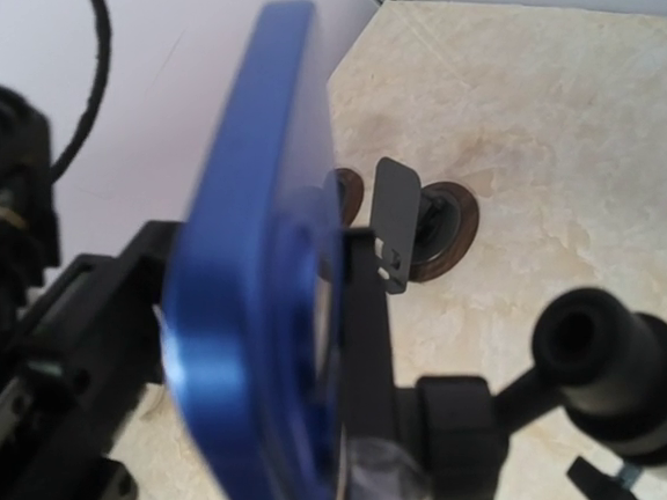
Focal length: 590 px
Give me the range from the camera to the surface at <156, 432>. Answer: About 661 mm from the camera.
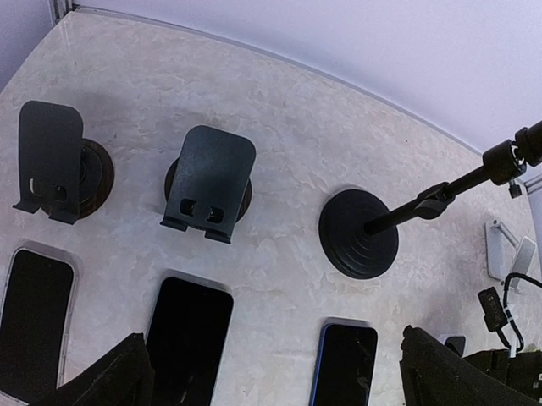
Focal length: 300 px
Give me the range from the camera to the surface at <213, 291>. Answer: About 268 mm from the camera.
